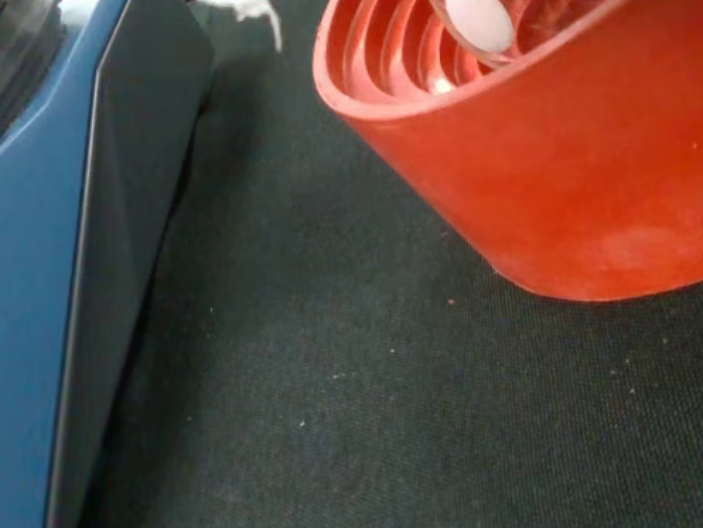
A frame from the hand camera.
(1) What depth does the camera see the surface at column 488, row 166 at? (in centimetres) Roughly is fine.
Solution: About 12cm.
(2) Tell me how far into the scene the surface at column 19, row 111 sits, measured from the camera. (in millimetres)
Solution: About 268mm.
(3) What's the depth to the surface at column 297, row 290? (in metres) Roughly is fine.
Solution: About 0.21m.
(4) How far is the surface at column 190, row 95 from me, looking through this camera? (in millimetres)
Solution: About 334mm.
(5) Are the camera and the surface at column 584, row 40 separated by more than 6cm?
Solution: Yes.
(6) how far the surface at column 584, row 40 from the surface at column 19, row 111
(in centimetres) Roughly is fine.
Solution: About 21cm.
